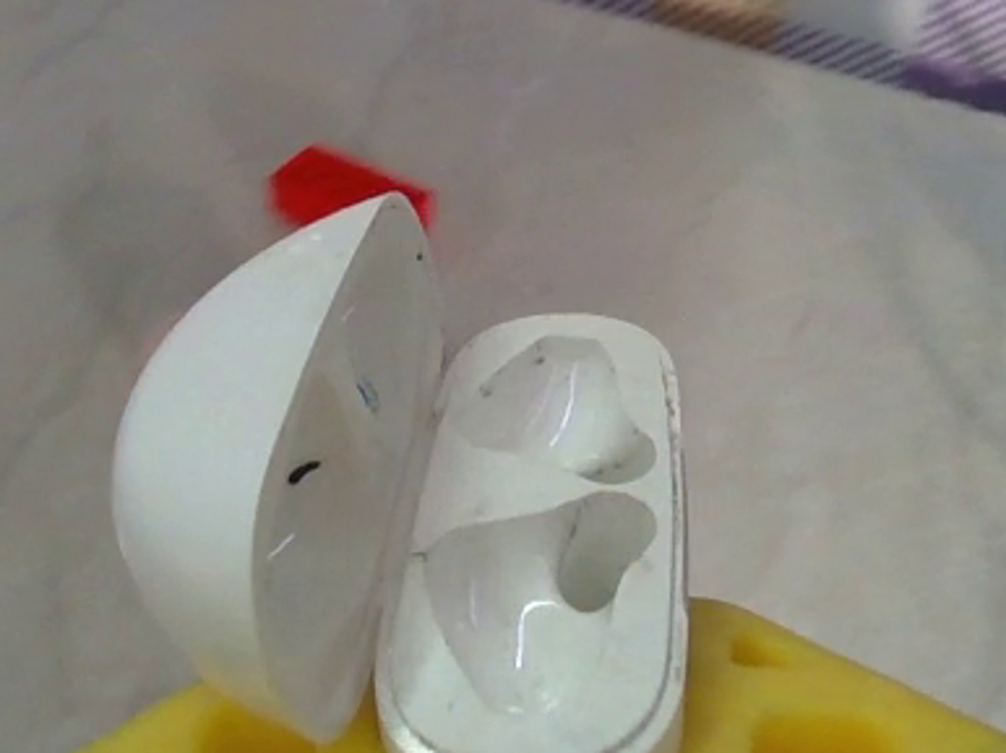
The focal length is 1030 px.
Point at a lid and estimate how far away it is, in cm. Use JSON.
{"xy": [280, 412], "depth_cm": 6.2}
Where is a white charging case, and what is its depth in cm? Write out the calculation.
Position in the image: (342, 514)
Opposite edges: (180, 323), (681, 697)
Size in pixels = √((681 − 180)² + (697 − 323)²) = 625 px
Actual size ≈ 4.1 cm
Depth = focal length × actual size ÷ size in pixels = 1030 × 4.1 ÷ 625 = 6.8 cm
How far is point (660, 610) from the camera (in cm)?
6.6
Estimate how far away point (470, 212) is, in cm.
47.4
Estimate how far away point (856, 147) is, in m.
0.554
